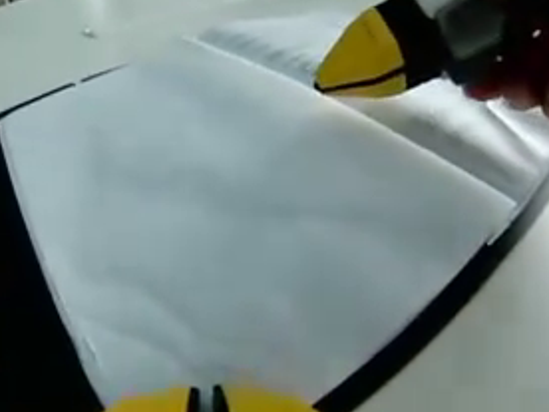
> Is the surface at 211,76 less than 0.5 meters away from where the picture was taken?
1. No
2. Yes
2.
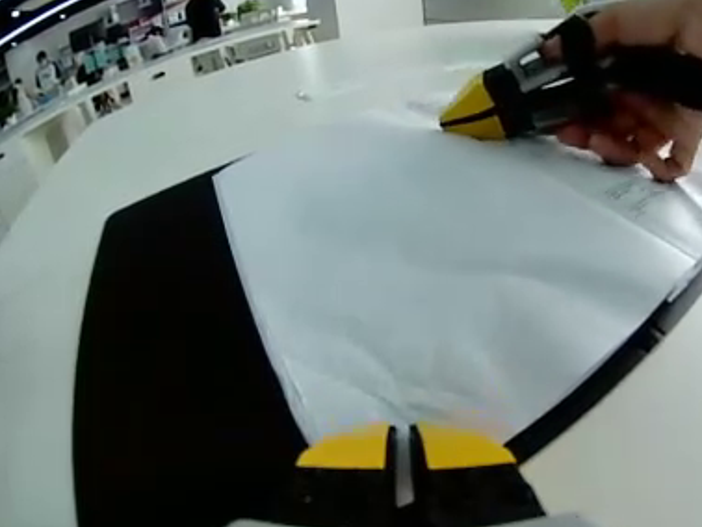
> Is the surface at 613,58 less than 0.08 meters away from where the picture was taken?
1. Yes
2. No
2.
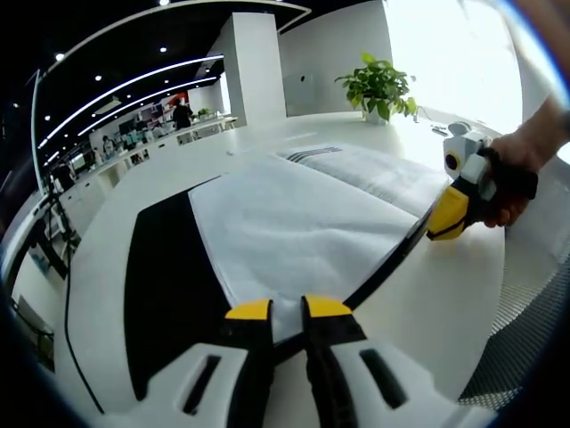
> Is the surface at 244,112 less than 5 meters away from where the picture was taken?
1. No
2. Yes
2.
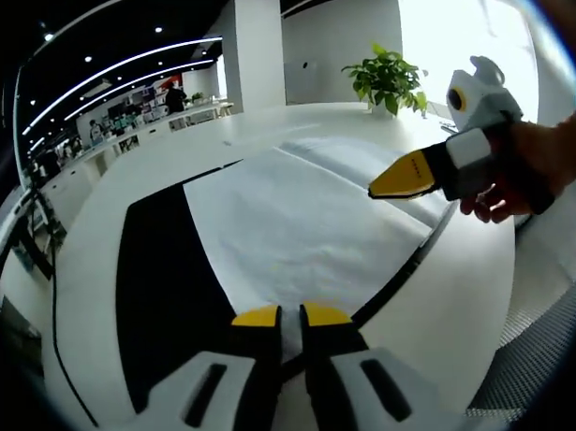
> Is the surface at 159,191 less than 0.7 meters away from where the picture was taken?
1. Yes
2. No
1.
